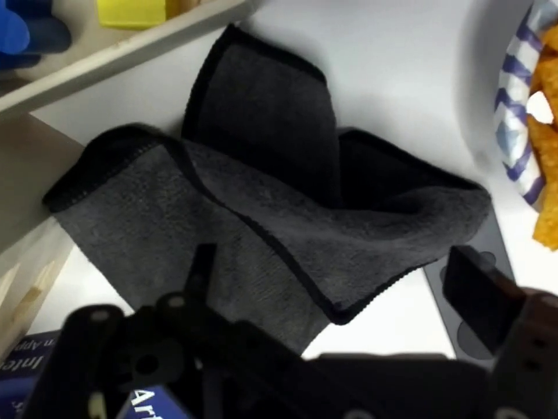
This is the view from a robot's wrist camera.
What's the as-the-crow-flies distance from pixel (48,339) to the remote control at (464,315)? ~242mm
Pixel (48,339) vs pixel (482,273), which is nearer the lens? pixel (482,273)
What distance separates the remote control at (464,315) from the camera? ~152mm
